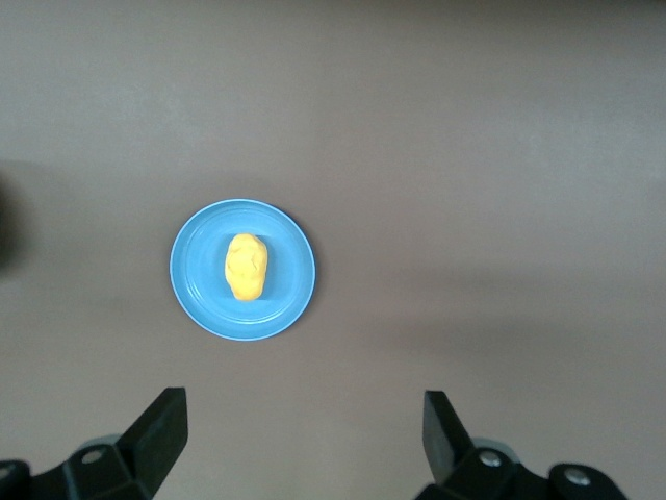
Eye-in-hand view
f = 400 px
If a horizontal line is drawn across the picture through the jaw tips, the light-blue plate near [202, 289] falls above it.
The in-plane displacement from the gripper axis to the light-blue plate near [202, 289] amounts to 17.2 centimeters left and 3.9 centimeters down.
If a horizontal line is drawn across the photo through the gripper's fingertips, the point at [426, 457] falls below it.
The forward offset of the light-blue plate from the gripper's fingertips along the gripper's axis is 40.0 centimeters.
